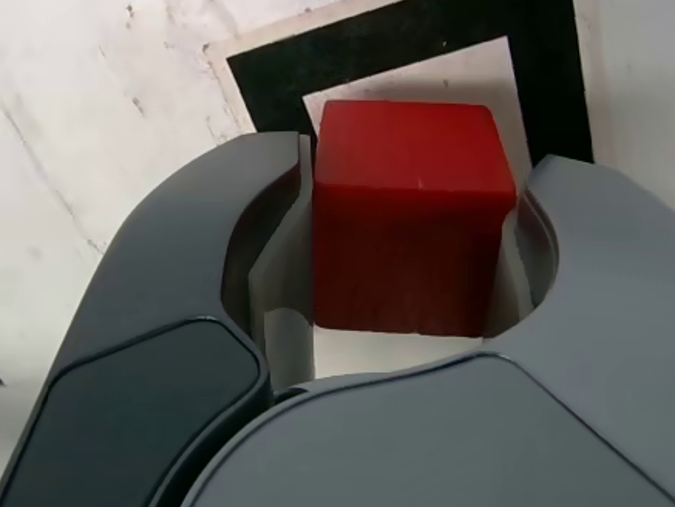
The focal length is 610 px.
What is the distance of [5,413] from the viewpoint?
0.284 meters

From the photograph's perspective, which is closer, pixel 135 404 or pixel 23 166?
pixel 135 404

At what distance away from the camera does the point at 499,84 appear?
0.176 m

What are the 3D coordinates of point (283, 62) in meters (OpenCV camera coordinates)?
(-0.016, -0.057, 0.176)

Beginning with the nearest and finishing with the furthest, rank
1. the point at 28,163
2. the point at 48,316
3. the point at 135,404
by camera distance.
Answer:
the point at 135,404 → the point at 28,163 → the point at 48,316

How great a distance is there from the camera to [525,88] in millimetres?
176

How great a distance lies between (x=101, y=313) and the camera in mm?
77

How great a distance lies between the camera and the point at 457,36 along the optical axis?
169mm

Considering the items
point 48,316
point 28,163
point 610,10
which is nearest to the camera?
point 610,10

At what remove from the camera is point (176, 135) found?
19.2 cm

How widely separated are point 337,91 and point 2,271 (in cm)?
15.4

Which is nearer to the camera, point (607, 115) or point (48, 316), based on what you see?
point (607, 115)

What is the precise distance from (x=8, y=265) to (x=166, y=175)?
0.083 metres

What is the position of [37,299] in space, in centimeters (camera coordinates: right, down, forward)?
(-12.3, 1.9, 23.9)

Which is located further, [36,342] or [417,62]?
[36,342]

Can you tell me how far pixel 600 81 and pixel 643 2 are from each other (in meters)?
0.023

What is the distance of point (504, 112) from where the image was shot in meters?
0.181

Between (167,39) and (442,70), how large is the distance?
0.269ft

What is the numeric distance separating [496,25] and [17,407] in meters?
0.266

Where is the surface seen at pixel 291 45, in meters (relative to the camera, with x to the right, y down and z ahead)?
(-0.014, -0.061, 0.173)

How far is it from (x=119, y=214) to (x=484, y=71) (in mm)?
132

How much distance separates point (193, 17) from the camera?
0.170 m

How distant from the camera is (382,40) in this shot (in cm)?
17.1
